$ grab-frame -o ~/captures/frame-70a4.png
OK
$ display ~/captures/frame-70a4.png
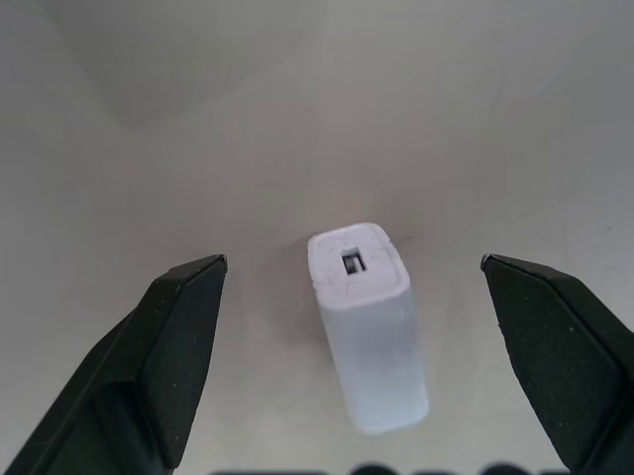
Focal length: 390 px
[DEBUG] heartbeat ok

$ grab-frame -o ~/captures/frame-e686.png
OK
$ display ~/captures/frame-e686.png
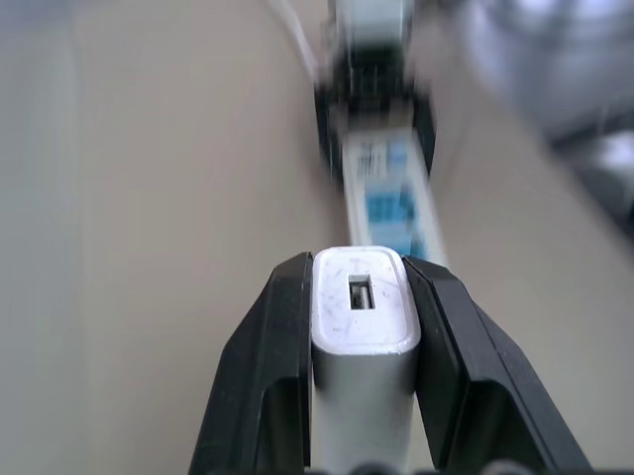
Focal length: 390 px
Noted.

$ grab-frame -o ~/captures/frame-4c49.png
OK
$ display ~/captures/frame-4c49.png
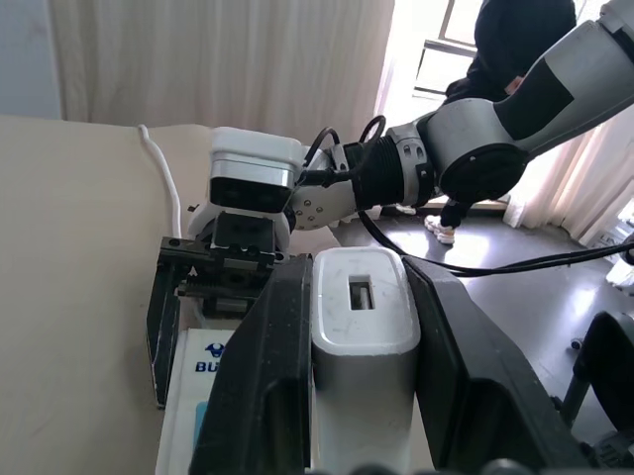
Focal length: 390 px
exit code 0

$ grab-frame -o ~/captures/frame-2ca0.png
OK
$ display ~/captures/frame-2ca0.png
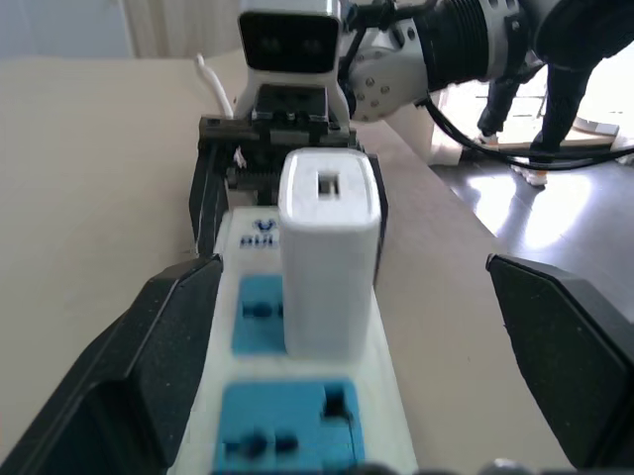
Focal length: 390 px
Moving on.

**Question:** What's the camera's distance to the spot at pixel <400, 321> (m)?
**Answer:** About 0.173 m

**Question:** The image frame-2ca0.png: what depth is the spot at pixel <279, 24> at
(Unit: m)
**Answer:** About 0.161 m

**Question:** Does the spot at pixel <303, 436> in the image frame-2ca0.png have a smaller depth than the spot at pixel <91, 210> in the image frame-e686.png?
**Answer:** Yep

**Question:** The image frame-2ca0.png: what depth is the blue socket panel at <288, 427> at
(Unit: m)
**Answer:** About 0.098 m

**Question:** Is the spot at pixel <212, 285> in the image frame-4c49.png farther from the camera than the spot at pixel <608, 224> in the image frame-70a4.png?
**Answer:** Yep

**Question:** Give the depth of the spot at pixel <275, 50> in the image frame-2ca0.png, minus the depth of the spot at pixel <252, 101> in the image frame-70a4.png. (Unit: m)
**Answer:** 0.082 m

